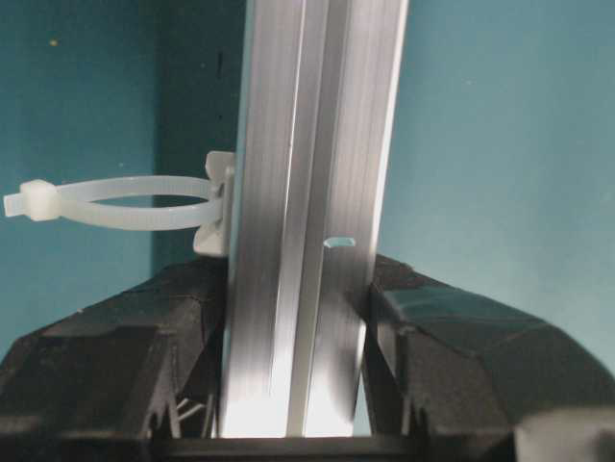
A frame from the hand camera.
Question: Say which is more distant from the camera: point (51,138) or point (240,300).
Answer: point (51,138)

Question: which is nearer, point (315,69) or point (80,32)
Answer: point (315,69)

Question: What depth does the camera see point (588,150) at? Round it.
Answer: about 8 inches

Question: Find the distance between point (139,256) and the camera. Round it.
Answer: about 8 inches

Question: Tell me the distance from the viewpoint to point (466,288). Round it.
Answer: about 8 inches

